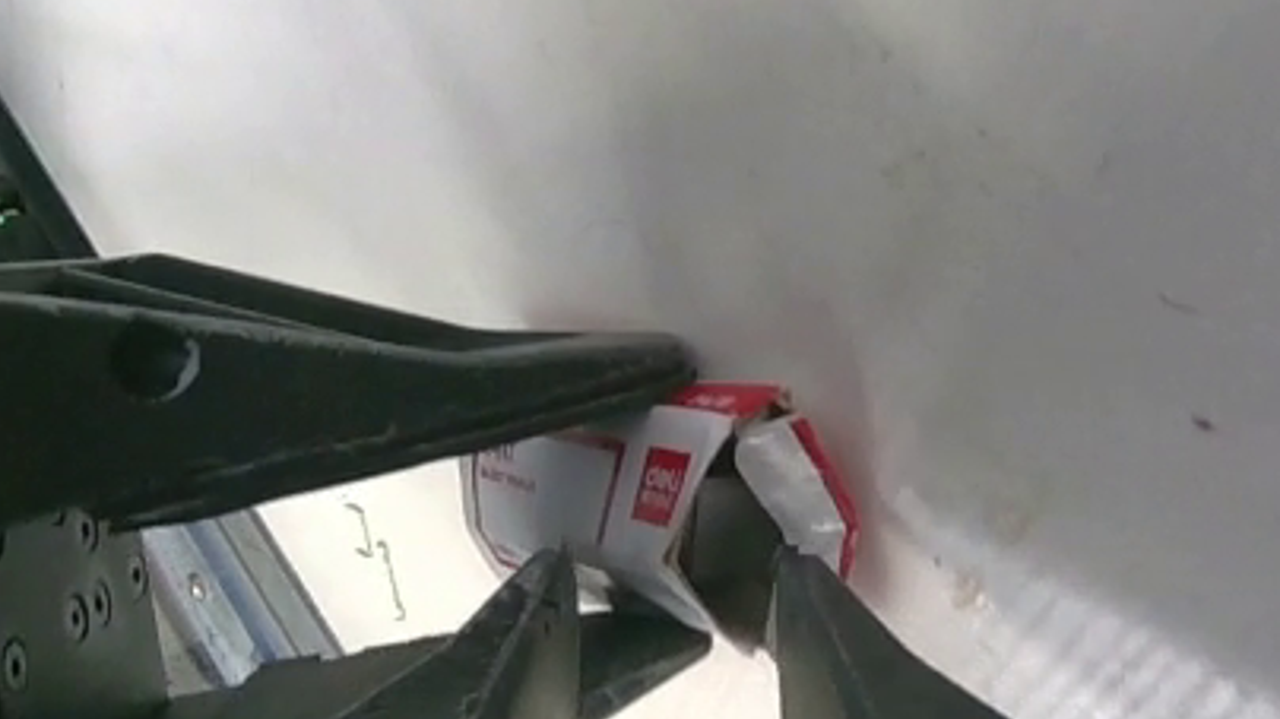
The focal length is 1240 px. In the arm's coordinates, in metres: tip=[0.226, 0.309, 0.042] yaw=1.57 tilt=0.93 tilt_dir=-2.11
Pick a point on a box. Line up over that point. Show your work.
Box: at (673, 498)
Going straight down, the gripper lands at: (777, 526)
Error right in the picture ≈ -0.011 m
Error up in the picture ≈ 0.003 m
Picture right, in the arm's axes = (cos(yaw), sin(yaw)) = (cos(1.57), sin(1.57)) = (0.001, 1.000)
Picture up, in the arm's axes = (-sin(yaw), cos(yaw)) = (-1.000, 0.001)
Move = error right * picture right + error up * picture up = -0.011 * (0.001, 1.000) + 0.003 * (-1.000, 0.001) = (-0.003, -0.011) m
Goal = tip + move = (0.226, 0.309) + (-0.003, -0.011) = (0.223, 0.298) m
Distance to move = sqrt((-0.003)^2 + (-0.011)^2) = 0.011 m
Lined up to begin with (within 0.02 m)? 0.011 < 0.02, so yes
